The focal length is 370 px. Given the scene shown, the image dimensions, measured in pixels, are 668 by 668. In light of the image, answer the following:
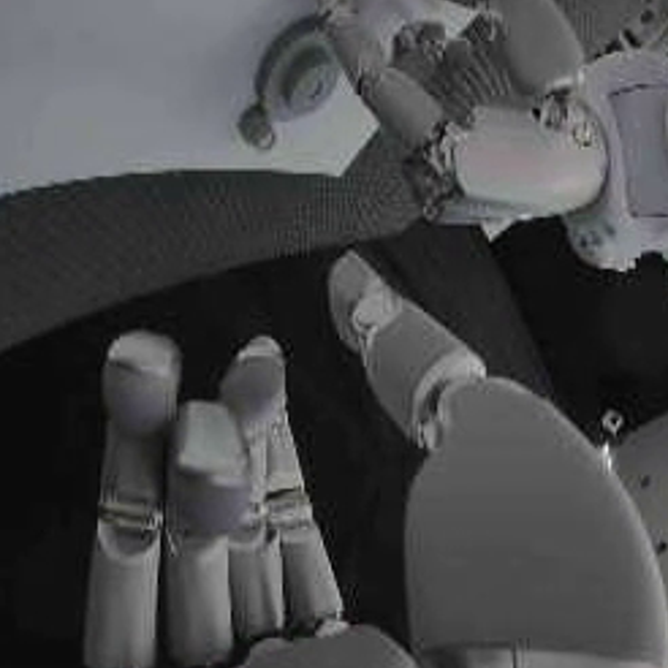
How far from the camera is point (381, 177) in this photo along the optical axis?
47.9 centimetres

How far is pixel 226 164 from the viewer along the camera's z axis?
0.254 metres

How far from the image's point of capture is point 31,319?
21.5 centimetres

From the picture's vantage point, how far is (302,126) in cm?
27.8

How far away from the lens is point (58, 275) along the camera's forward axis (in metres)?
0.212

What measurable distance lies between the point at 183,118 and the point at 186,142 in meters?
0.018

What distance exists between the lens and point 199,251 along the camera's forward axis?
32.7cm

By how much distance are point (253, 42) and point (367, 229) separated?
44.5 cm

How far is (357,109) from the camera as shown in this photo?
11.97 inches

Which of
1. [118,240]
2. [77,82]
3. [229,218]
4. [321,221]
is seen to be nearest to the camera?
[77,82]

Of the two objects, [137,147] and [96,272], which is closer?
[137,147]

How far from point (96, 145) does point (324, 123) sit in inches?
7.14

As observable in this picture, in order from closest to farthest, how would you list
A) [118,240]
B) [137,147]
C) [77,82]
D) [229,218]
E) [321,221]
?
[77,82] → [137,147] → [118,240] → [229,218] → [321,221]

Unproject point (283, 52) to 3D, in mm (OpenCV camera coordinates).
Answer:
(-29, -131, 192)

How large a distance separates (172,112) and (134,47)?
0.154ft

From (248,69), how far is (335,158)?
0.539 ft

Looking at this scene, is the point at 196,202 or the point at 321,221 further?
the point at 321,221

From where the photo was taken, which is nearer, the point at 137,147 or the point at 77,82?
the point at 77,82

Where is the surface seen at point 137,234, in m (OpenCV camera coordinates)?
(-0.145, -0.063, 0.248)

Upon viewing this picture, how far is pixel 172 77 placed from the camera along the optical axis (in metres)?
0.168

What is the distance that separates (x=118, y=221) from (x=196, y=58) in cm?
10.6

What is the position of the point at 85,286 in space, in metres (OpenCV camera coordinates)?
(-0.186, -0.036, 0.241)

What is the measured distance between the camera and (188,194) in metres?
0.258
